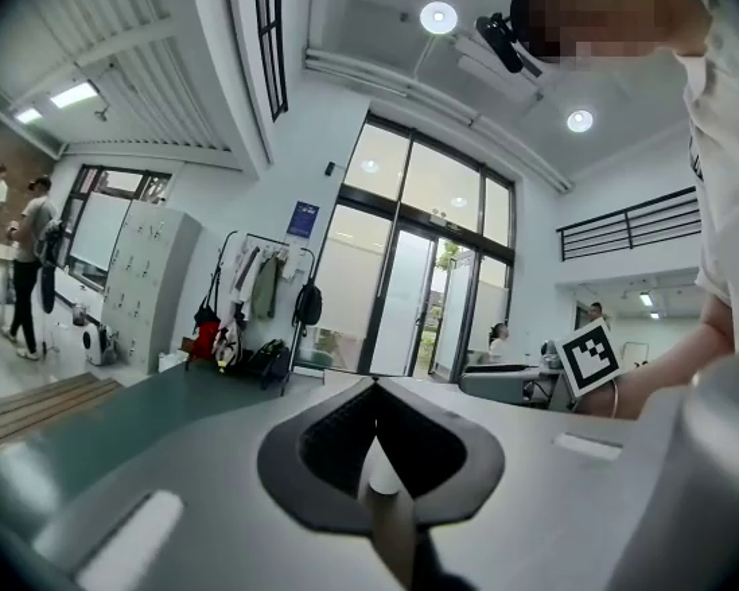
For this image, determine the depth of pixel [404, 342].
295.2 centimeters.

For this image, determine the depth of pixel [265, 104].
138.2 centimeters.

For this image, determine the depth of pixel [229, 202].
210.3 centimeters.

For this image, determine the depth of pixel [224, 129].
130.5 centimeters.

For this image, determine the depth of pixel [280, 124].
222.9 centimeters.

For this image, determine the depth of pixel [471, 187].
331.8 centimeters.

